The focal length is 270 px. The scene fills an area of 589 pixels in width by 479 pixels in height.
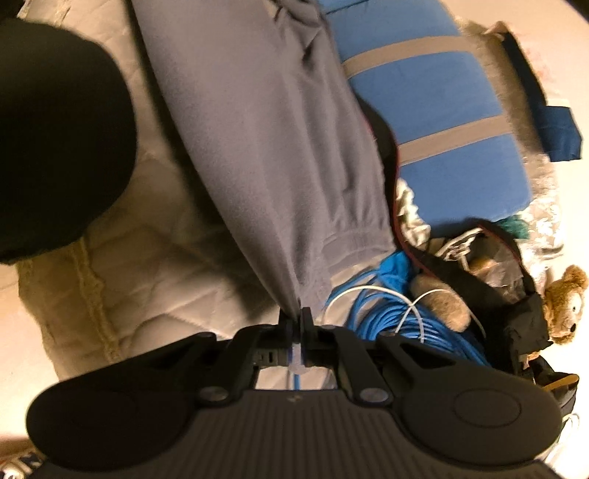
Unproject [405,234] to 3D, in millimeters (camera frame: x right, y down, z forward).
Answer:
(206, -24, 469)

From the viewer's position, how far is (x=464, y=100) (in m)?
0.42

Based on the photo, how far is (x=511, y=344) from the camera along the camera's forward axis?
30.5 centimetres

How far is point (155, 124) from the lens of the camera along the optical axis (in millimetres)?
156

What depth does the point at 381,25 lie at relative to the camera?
425 mm

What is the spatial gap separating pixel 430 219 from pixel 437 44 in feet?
1.30

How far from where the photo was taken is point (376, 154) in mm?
458

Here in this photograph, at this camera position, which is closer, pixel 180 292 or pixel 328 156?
pixel 180 292

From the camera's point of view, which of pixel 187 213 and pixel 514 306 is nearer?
pixel 187 213

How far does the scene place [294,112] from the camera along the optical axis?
264mm

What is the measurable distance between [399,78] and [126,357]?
0.61 meters

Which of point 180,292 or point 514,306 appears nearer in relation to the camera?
point 180,292

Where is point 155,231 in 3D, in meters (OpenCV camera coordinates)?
(-0.084, -0.010, 0.151)

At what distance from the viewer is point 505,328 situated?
333 mm

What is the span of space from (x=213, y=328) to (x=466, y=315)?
1.267 feet

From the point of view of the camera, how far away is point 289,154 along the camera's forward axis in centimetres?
24.5

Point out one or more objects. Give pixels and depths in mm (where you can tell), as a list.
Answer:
- plush bear (564, 302)
- ribbed cuff (353, 239): 318 mm

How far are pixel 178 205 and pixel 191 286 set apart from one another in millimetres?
53
